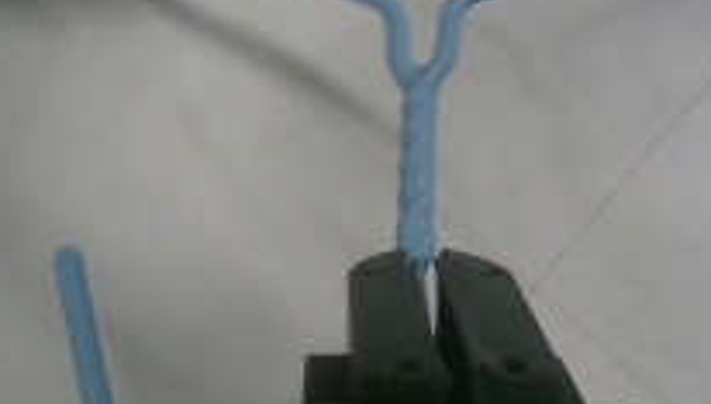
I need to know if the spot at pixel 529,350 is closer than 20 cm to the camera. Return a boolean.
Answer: True
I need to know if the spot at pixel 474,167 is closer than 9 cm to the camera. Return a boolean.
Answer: False
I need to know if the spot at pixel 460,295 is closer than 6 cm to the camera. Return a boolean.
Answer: False
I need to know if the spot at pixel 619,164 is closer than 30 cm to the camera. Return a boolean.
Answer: True
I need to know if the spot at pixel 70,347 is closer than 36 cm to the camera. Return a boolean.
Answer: True
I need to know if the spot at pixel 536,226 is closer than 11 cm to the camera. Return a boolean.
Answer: False
